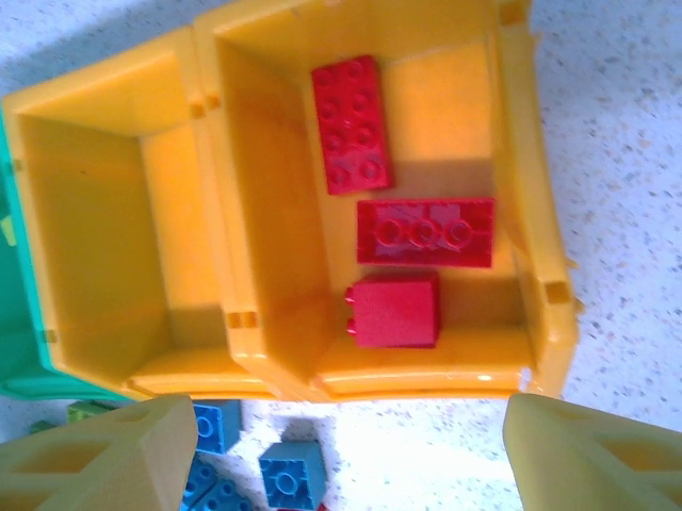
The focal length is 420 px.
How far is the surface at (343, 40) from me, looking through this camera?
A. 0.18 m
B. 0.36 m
A
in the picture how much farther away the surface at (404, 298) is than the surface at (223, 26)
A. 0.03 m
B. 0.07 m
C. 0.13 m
A
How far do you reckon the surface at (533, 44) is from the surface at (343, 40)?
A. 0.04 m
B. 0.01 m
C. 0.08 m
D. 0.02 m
C
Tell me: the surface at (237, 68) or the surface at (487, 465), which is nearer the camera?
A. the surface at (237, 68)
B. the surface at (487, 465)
A
